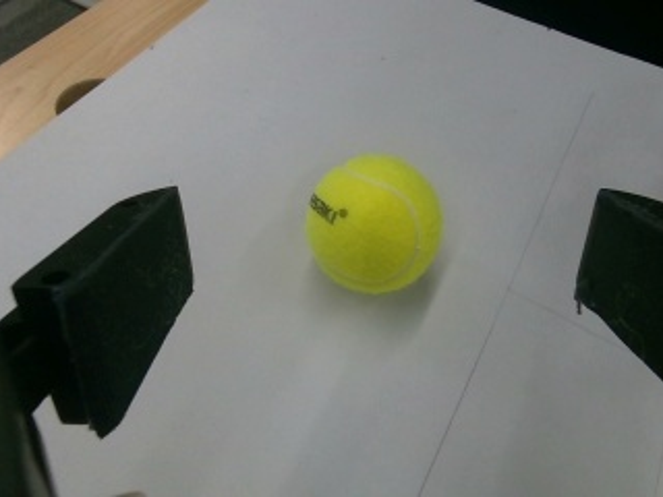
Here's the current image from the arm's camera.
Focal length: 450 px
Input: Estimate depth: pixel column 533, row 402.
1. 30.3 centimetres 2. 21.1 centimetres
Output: 2. 21.1 centimetres
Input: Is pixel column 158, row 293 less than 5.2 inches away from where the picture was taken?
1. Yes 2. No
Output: 1. Yes
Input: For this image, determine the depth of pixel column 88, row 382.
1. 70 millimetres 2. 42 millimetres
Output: 1. 70 millimetres
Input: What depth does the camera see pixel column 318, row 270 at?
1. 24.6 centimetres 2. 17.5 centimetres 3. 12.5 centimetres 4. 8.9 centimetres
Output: 1. 24.6 centimetres
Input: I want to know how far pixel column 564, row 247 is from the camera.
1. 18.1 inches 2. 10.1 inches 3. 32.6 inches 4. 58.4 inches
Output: 2. 10.1 inches
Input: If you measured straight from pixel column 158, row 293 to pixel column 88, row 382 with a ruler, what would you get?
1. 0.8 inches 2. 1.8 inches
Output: 1. 0.8 inches
